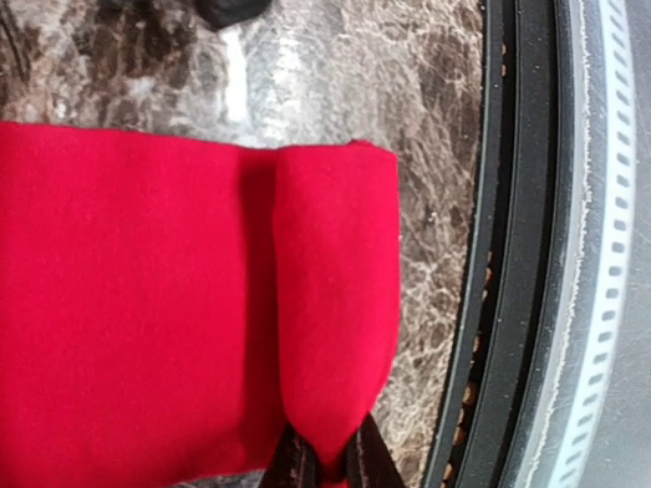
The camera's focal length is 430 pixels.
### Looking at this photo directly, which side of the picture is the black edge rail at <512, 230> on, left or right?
right

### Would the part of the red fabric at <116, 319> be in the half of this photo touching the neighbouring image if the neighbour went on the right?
no

